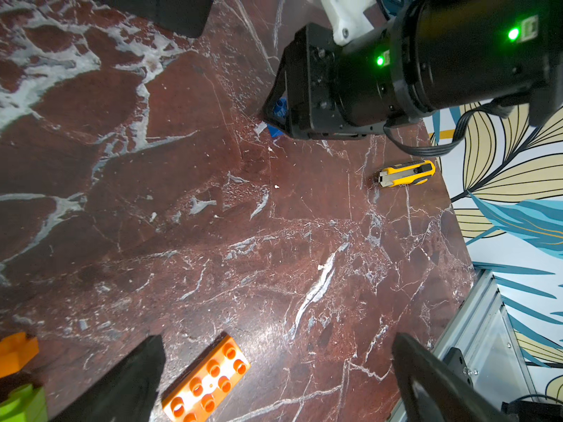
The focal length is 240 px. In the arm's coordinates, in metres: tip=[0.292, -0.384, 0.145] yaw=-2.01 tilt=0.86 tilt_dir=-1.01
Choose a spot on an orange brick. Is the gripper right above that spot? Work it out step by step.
Orange brick: pixel (205, 380)
Where the gripper would land: (196, 303)
Offset right in the image ~ 0.008 m
Offset up in the image ~ -0.053 m
Image right, in the arm's axes = (cos(yaw), sin(yaw)) = (cos(-2.01), sin(-2.01)) = (-0.425, -0.905)
Image up, in the arm's axes = (-sin(yaw), cos(yaw)) = (0.905, -0.425)
Move = offset right * image right + offset up * image up = 0.008 * (-0.425, -0.905) + (-0.053) * (0.905, -0.425) = (-0.051, 0.015) m
Target = tip + move = (0.292, -0.384) + (-0.051, 0.015) = (0.241, -0.369) m
Length of the move = sqrt((-0.051)**2 + 0.015**2) = 0.053 m
Lined up (within 0.02 m)? 0.053 >= 0.02, so no
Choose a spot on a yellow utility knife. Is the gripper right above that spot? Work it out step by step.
Yellow utility knife: pixel (407, 172)
Where the gripper would land: (196, 303)
Offset right in the image ~ 0.310 m
Offset up in the image ~ 0.166 m
Image right, in the arm's axes = (cos(yaw), sin(yaw)) = (cos(-2.01), sin(-2.01)) = (-0.425, -0.905)
Image up, in the arm's axes = (-sin(yaw), cos(yaw)) = (0.905, -0.425)
Move = offset right * image right + offset up * image up = 0.310 * (-0.425, -0.905) + 0.166 * (0.905, -0.425) = (0.018, -0.351) m
Target = tip + move = (0.292, -0.384) + (0.018, -0.351) = (0.310, -0.735) m
Length of the move = sqrt(0.018**2 + (-0.351)**2) = 0.351 m
Lined up (within 0.02 m)? 0.351 >= 0.02, so no
